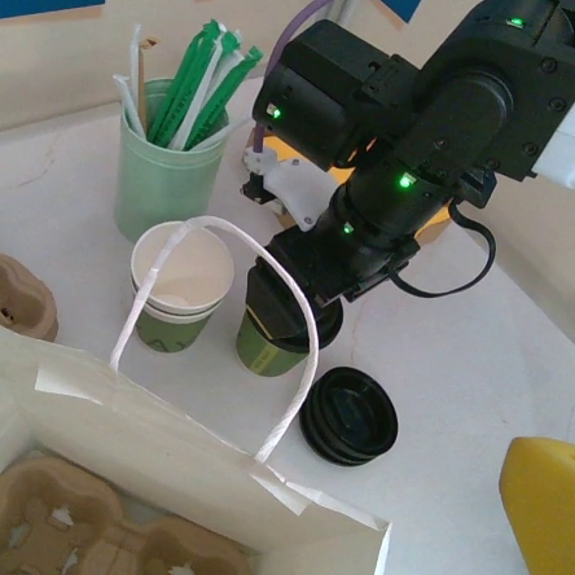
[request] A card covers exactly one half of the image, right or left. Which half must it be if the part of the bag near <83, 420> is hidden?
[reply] left
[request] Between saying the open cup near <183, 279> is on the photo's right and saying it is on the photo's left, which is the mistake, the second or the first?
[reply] the first
